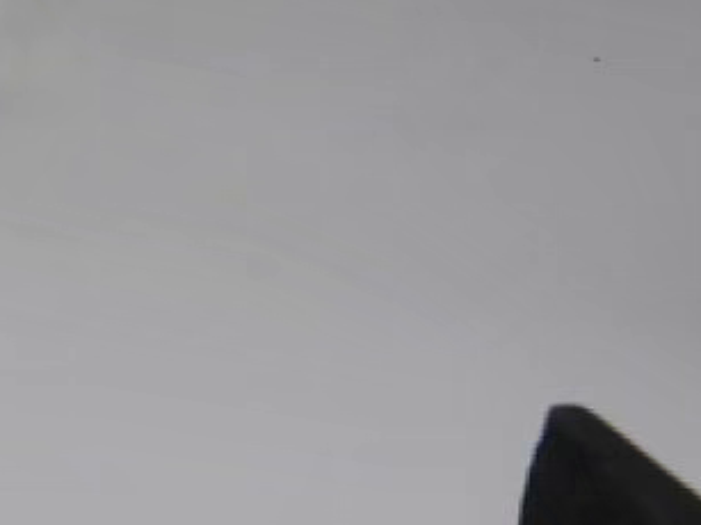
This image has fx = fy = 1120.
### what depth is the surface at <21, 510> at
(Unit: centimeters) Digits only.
32.0

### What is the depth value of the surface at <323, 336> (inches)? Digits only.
15.1

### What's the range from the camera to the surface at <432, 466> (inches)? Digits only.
14.2

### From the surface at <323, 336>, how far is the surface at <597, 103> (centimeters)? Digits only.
18.1

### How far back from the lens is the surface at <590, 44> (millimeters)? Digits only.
514

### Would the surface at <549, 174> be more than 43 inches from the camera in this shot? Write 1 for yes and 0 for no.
0

